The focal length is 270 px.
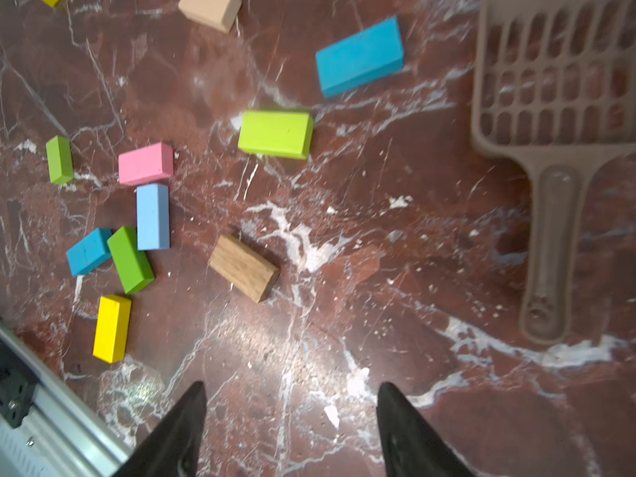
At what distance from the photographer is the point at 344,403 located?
21.0cm

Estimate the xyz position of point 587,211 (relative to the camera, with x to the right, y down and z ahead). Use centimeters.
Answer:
(16.0, -1.5, 17.8)

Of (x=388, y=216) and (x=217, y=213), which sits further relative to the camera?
(x=217, y=213)

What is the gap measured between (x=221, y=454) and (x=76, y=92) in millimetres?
426

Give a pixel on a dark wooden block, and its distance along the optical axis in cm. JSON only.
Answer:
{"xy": [243, 268], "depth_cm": 22.2}

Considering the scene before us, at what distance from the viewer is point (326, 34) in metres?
0.23

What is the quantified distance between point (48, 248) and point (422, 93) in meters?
0.45

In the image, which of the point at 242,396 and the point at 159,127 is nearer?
the point at 242,396

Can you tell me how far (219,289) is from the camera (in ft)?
0.80

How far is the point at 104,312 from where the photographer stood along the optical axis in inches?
10.32

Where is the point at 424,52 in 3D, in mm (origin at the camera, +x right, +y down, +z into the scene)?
(76, -127, 205)

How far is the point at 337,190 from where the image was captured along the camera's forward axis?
218 mm

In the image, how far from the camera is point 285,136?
21.6 cm

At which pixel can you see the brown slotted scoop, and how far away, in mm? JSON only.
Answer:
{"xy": [553, 103], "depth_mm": 182}

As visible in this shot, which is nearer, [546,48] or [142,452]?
[142,452]

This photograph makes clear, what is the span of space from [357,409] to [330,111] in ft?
0.72

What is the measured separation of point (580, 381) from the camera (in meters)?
0.18

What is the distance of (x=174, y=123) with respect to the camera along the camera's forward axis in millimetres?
266

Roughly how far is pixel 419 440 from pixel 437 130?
0.19m
